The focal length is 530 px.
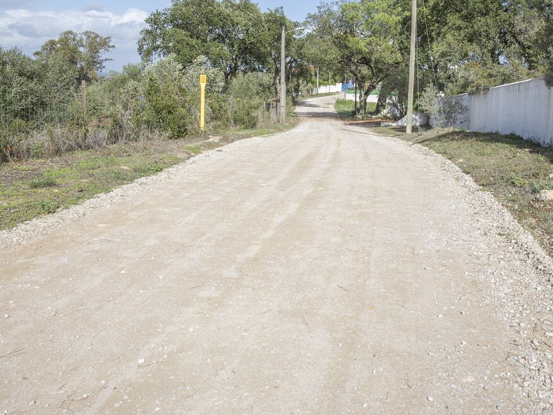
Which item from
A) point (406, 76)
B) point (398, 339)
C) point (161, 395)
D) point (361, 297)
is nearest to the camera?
point (161, 395)

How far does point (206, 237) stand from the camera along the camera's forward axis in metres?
6.93

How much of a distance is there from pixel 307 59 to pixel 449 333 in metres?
54.1

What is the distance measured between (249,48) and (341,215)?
143 ft

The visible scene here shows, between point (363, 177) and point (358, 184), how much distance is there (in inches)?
35.7

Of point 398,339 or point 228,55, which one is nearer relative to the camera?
point 398,339

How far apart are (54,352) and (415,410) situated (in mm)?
2655

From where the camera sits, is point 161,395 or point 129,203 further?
point 129,203

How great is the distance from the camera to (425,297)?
16.7 feet

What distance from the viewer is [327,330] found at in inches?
174

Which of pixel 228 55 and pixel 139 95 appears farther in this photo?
pixel 228 55

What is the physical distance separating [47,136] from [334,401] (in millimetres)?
11793

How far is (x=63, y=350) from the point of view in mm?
4050

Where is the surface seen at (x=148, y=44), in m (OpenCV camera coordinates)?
(-11.60, -14.72, 47.91)

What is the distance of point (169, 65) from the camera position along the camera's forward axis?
31.7 metres

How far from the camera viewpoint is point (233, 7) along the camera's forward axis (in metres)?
48.8

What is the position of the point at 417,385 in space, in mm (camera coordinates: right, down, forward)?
(972, 1227, 3656)

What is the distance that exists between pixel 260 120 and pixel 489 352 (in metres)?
24.2

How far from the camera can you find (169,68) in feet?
100

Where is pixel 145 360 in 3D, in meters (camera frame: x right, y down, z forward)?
(-0.97, 1.13, 3.92)

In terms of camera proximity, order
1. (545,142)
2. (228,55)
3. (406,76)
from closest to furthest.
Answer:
(545,142) < (406,76) < (228,55)

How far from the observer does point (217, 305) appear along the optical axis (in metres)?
4.87

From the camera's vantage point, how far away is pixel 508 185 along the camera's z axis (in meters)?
10.4
